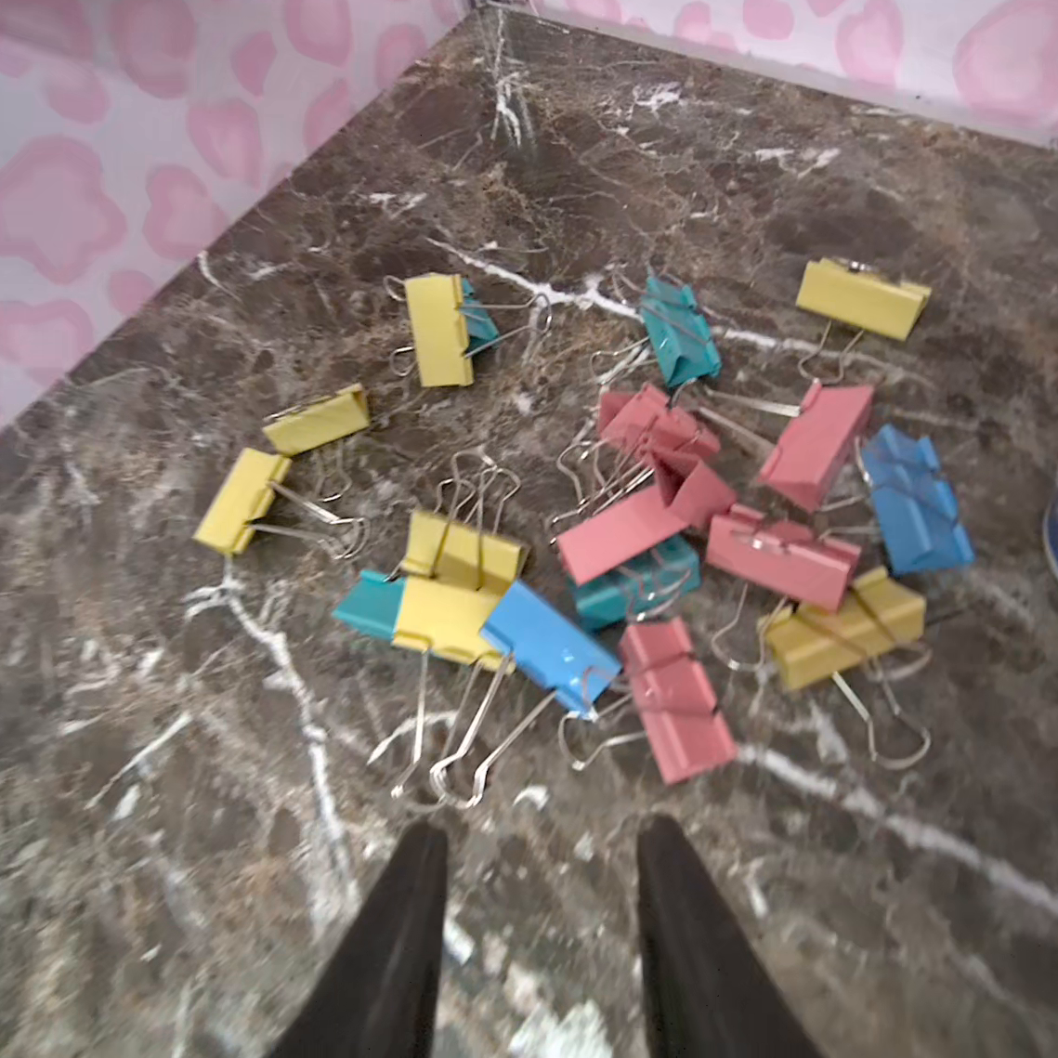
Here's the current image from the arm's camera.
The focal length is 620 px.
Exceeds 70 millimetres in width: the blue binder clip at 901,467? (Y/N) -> N
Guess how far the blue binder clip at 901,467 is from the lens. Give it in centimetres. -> The camera is 23.8 centimetres from the blue binder clip at 901,467.
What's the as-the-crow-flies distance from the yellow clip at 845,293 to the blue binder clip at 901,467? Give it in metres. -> I'd say 0.089 metres.
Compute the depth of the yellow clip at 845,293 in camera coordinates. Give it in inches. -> The camera is 11.2 inches from the yellow clip at 845,293.
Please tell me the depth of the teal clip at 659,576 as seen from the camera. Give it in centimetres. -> I'd say 24.3 centimetres.
